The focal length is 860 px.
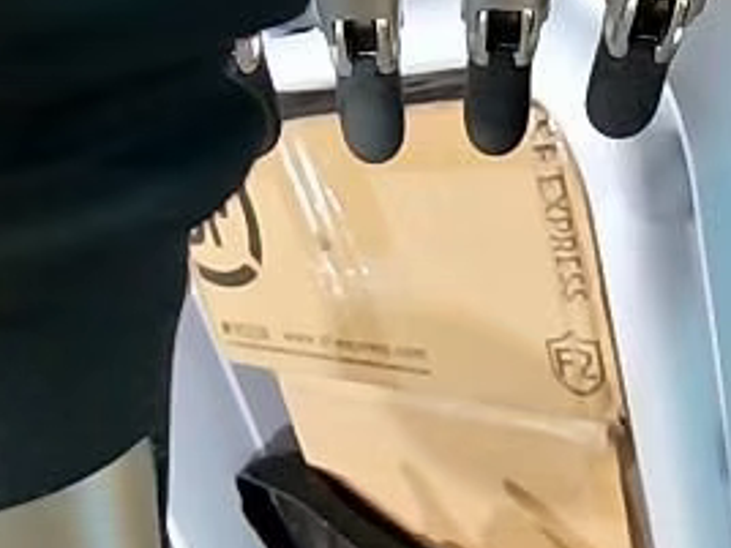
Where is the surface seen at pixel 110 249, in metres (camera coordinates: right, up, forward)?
(-0.018, 0.002, 0.064)

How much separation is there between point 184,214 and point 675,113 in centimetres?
16.2

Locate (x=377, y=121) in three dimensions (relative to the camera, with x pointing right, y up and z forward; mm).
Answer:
(3, 31, 174)

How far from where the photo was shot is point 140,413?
0.251 ft

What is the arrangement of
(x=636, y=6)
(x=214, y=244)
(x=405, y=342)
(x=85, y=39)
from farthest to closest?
(x=214, y=244), (x=405, y=342), (x=636, y=6), (x=85, y=39)

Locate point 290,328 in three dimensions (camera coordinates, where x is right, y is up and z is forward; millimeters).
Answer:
(-34, -25, 407)

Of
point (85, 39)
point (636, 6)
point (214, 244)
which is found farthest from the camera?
point (214, 244)

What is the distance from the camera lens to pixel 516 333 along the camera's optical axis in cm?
31.2

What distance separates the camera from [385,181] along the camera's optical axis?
31.3 centimetres

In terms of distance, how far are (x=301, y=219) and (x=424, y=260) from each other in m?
0.062

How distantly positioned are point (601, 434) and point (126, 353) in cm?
27.3

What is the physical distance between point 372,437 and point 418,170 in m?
0.167

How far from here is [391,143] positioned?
0.180 meters

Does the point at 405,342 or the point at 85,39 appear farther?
the point at 405,342

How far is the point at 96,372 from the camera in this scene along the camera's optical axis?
7.1 centimetres

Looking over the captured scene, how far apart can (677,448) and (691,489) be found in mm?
15

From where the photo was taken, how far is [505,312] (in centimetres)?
30.9

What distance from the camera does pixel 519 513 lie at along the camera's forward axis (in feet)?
1.253

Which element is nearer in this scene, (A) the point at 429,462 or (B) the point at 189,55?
(B) the point at 189,55

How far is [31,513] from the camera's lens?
0.075m

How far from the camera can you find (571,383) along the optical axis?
308 mm

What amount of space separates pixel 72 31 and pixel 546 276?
246 mm
